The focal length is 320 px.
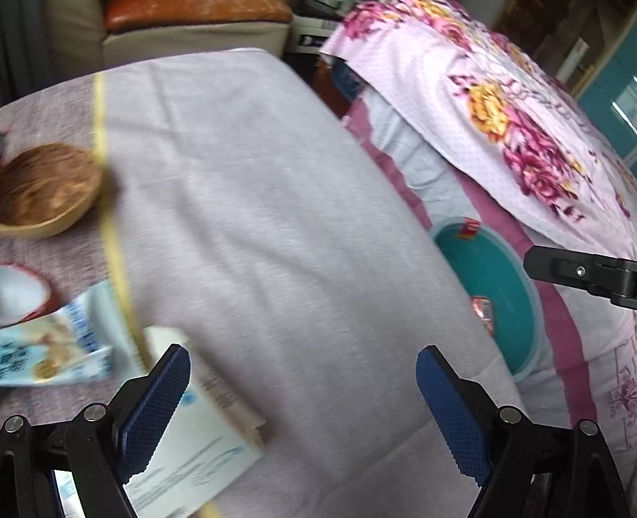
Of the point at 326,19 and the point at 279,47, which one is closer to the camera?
the point at 279,47

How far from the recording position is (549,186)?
0.376 metres

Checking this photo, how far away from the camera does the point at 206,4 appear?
705 millimetres

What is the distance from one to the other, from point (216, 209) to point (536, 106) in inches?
24.25

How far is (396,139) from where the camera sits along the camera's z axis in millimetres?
621

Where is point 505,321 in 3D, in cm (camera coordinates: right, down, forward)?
(29.9, 9.6, 43.3)

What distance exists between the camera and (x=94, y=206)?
19.0cm

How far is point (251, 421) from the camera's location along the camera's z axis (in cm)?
14.2

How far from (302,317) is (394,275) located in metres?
0.087

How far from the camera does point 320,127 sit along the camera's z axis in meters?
0.315

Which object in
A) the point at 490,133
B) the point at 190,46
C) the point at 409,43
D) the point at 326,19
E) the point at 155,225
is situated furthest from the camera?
the point at 326,19

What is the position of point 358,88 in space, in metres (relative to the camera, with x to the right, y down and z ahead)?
(0.101, -0.410, 0.680)

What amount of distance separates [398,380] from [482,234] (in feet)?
1.030

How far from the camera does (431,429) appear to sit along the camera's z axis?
0.620ft

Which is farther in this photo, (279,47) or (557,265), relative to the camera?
(279,47)

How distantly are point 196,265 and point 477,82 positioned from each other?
54.9 cm

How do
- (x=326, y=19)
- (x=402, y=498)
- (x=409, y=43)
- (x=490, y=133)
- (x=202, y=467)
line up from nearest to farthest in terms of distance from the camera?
(x=202, y=467), (x=402, y=498), (x=490, y=133), (x=409, y=43), (x=326, y=19)

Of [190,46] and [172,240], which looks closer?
[172,240]

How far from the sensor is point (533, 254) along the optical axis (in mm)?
149

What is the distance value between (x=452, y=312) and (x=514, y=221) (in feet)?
1.016

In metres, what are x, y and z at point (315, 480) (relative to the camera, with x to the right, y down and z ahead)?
(0.000, 0.129, 0.152)

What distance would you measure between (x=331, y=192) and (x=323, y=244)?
0.057 meters

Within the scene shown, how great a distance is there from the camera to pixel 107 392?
0.140 metres
